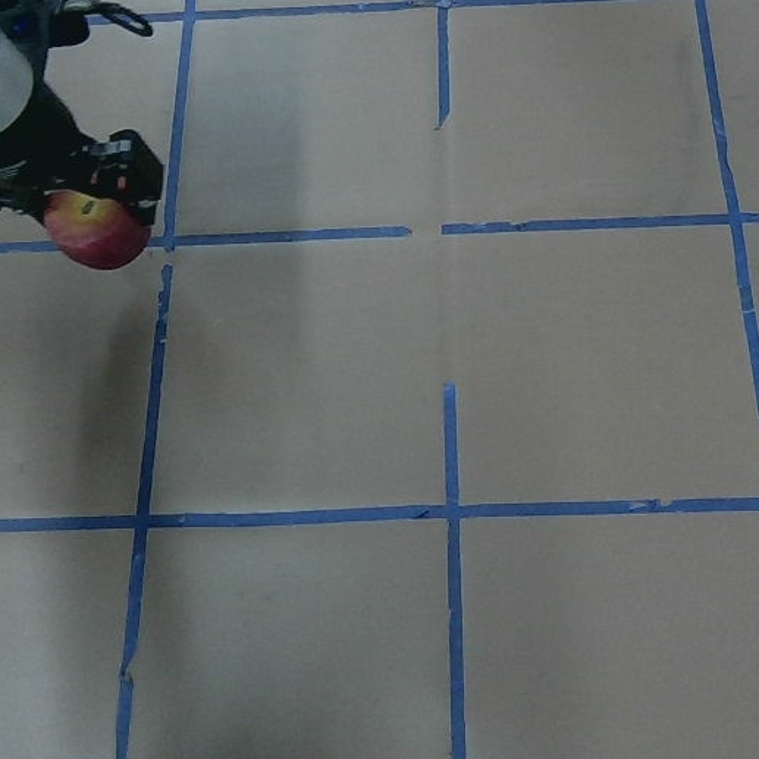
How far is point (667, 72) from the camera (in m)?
0.938
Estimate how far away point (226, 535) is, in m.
0.788
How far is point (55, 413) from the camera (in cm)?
83.4
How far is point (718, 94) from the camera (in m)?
0.924
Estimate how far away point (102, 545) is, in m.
0.789
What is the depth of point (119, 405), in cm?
83.4
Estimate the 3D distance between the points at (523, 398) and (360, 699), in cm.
25.3
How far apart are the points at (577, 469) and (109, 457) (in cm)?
37.2
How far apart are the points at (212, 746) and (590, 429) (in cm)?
36.0
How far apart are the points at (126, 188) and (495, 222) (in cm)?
31.0
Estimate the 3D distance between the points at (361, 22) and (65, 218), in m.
0.355
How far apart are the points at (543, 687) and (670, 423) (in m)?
0.218
